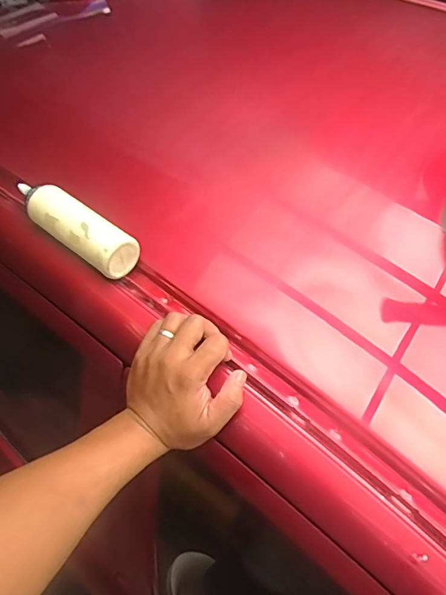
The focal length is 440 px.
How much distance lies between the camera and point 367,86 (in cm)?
72.3

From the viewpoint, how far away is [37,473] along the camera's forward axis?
35.1 cm

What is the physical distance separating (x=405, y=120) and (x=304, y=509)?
564 mm

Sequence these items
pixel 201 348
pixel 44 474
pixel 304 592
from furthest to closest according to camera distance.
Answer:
pixel 304 592 → pixel 201 348 → pixel 44 474

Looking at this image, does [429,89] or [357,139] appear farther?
[429,89]

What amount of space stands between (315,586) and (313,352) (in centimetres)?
42.9

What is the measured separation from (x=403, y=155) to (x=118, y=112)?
0.412 metres

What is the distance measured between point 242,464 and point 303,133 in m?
0.459

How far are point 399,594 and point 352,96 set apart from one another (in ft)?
2.164

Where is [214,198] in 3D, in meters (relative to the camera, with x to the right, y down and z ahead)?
(-0.011, -0.128, 0.574)

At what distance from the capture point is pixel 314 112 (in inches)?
26.34

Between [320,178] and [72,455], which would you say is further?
[320,178]

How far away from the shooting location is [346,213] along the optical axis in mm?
557

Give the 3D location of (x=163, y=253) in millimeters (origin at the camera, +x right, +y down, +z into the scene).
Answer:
(-73, -54, 546)

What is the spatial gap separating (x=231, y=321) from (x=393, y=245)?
21.8cm

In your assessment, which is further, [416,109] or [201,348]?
[416,109]

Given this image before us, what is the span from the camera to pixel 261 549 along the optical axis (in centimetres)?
71.9

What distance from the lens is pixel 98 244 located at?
1.601ft

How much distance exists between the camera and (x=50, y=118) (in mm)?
678

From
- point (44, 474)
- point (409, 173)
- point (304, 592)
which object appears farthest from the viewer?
point (304, 592)

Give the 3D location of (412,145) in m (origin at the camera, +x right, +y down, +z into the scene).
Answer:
(0.273, -0.219, 0.638)

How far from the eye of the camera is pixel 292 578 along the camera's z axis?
0.688 metres

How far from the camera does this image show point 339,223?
21.52 inches
